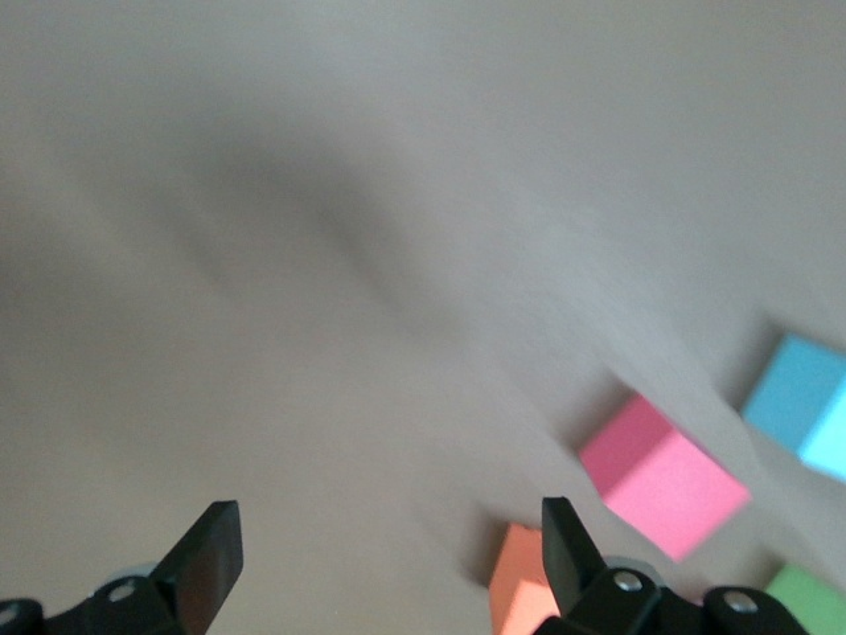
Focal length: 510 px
Input: Is the pink block at (651, 472) less broad than 0.029 m?
(A) Yes (B) No
Output: (B) No
Input: In the picture, would the pink block at (651, 472) be moved right or left to get to the cube at (797, 402)?
(A) left (B) right
Output: (B) right
